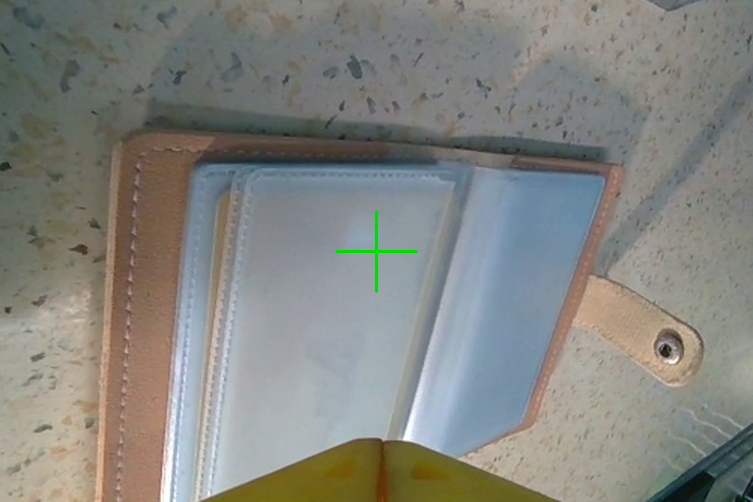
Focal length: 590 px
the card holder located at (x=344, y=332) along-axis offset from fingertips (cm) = 4.3
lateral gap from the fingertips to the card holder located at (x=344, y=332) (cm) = left: 0.9
